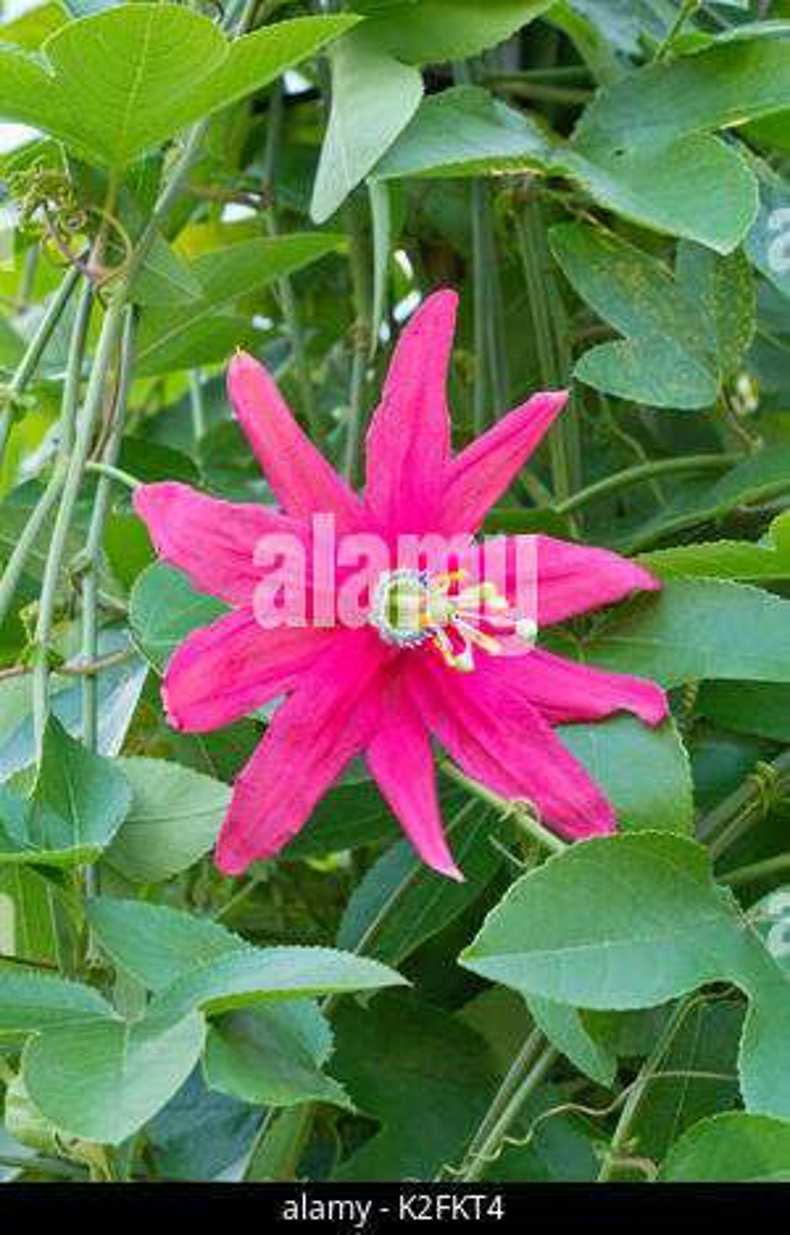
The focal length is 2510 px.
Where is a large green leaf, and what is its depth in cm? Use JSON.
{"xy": [614, 180], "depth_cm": 55.0}
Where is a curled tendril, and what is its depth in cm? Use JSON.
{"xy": [591, 1112], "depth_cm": 51.0}
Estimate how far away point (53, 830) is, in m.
0.476
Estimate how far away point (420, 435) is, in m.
0.493
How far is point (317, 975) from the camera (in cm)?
43.9
